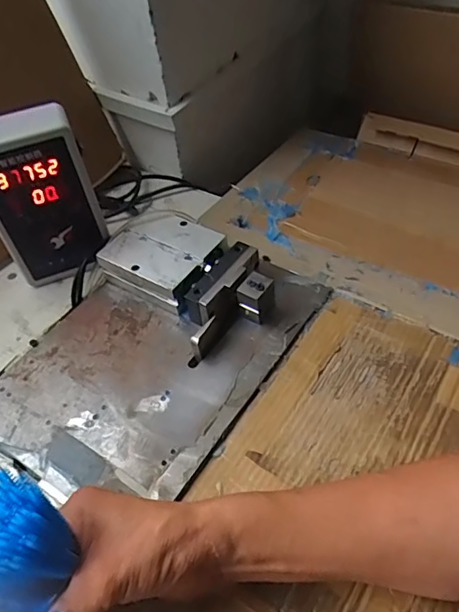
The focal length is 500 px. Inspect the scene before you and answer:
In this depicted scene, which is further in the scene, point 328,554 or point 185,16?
point 185,16

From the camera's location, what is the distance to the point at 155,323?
523 mm

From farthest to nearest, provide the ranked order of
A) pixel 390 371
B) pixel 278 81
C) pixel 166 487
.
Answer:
pixel 278 81
pixel 390 371
pixel 166 487

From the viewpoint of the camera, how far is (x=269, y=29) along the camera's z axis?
91.2 centimetres

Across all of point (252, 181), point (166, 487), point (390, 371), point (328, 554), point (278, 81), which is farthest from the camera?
point (278, 81)

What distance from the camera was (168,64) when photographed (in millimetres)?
1147

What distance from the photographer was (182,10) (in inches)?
40.04

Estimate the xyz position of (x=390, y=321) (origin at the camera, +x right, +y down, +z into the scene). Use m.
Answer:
(0.164, 0.016, 0.504)

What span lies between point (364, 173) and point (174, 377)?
419 millimetres

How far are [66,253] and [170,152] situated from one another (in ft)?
0.705

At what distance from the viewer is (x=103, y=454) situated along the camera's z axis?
43.0cm

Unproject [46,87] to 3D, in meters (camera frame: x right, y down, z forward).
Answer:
(-0.233, -0.279, 0.640)

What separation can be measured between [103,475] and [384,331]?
0.298 m

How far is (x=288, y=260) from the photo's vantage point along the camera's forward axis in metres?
0.576

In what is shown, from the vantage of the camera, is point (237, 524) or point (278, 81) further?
point (278, 81)

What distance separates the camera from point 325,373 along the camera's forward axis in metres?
0.471

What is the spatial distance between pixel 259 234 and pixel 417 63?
400mm

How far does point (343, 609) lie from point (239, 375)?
0.672 ft

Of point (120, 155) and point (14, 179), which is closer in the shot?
point (14, 179)

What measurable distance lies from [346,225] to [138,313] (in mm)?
277

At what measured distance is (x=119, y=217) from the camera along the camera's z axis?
675 millimetres

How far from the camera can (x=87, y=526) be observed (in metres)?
0.304

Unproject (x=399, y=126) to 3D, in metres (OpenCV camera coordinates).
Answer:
(0.246, -0.259, 0.714)
